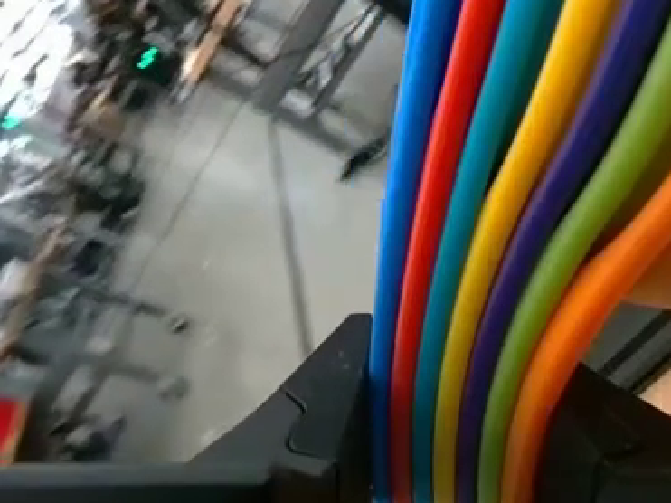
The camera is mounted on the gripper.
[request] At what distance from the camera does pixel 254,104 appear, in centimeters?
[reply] I'd estimate 238.6 cm.
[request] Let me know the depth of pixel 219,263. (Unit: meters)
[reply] Approximately 3.604 m.
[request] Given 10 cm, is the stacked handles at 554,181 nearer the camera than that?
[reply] Yep
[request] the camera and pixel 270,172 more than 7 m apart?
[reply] Nope
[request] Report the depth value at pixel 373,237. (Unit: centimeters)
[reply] The camera is 220.4 cm from pixel 373,237.
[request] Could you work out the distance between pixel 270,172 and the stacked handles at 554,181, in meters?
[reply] Around 3.450 m.
